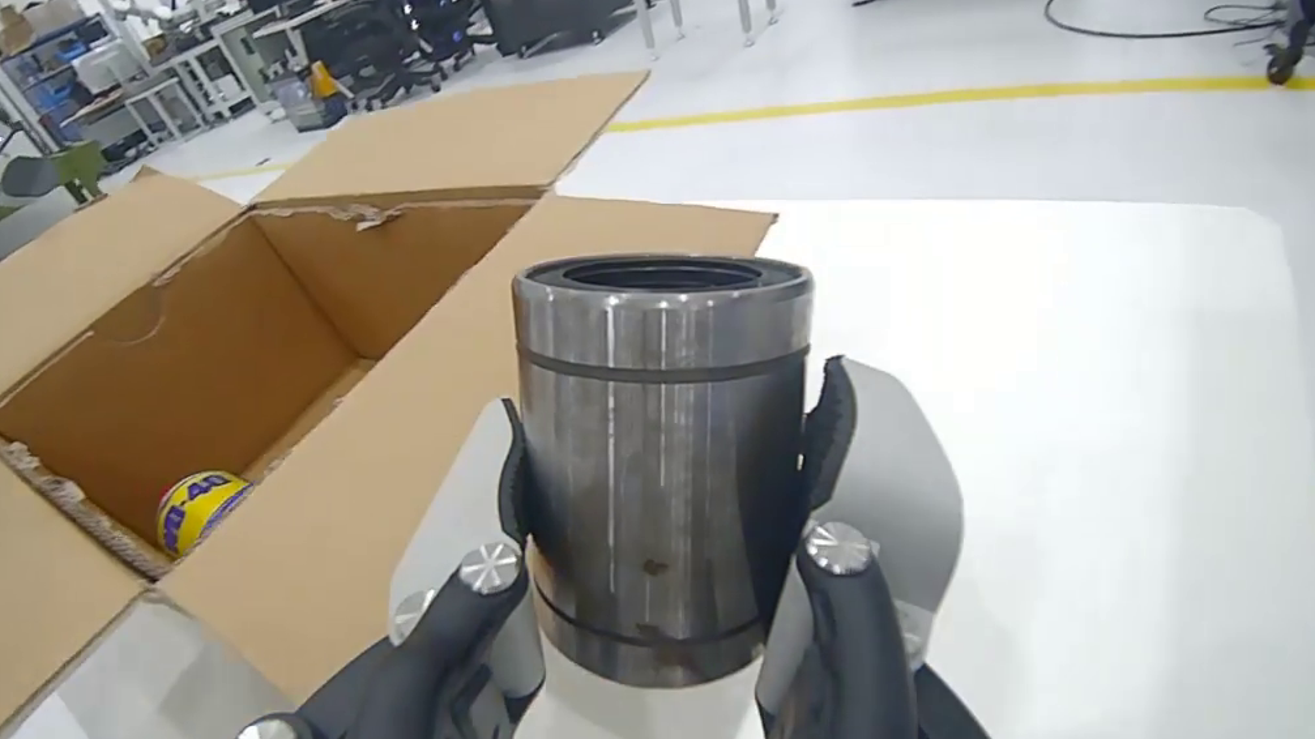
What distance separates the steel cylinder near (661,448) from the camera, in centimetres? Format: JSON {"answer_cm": 9.6}
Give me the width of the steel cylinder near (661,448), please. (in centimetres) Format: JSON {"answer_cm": 4.7}
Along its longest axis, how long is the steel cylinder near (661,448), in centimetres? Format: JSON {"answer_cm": 7.9}
